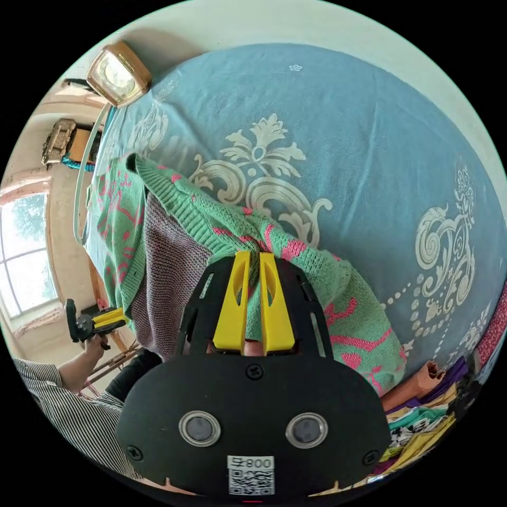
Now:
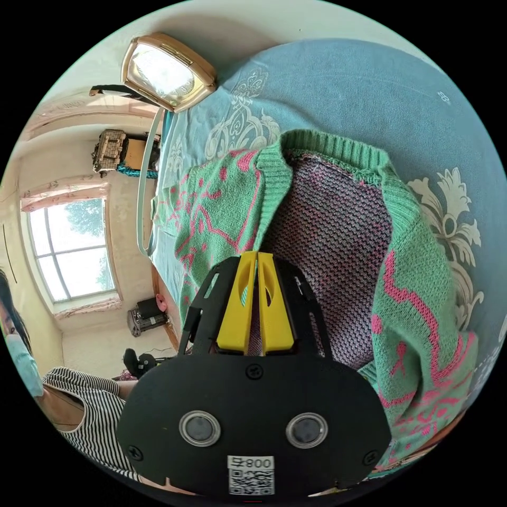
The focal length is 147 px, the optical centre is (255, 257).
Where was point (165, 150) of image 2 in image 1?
[104, 141]
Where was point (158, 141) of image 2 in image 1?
[100, 131]
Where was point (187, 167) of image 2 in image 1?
[114, 157]
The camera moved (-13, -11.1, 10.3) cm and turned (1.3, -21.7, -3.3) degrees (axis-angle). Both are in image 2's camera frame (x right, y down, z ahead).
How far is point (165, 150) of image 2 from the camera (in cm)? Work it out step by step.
In image 1: (104, 141)
Lens distortion: too large to triangulate
Depth by eye ≈ 53.0 cm
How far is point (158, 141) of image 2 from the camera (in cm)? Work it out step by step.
In image 1: (100, 131)
Lens distortion: too large to triangulate
Depth by eye ≈ 129.9 cm
